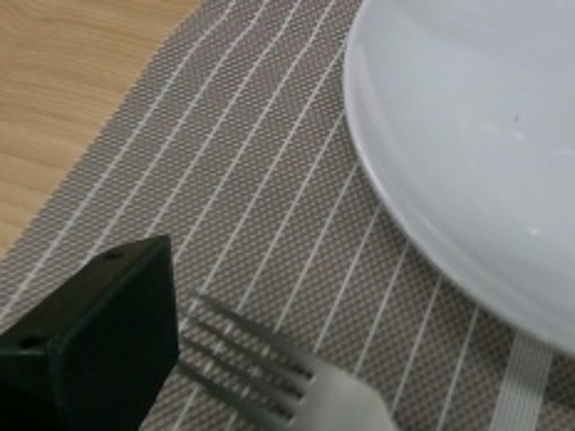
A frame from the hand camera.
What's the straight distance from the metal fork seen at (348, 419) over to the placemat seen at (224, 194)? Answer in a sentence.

Between the metal fork seen at (348, 419) and the placemat seen at (224, 194), the distance is 0.082 m.

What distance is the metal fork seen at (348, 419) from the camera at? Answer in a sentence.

The depth of the metal fork seen at (348, 419) is 0.137 m.

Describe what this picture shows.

A white plate and a fork rest on a striped placemat on a wooden-looking table, with a dark gripper part at the lower left.

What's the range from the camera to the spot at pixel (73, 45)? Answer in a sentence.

The depth at the spot at pixel (73, 45) is 0.221 m.

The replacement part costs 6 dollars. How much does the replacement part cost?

6 dollars

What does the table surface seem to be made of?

Light wood

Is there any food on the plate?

No, none is visible.

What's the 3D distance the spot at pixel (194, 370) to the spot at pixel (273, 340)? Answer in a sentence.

Going straight from the spot at pixel (194, 370) to the spot at pixel (273, 340) covers 0.023 m.

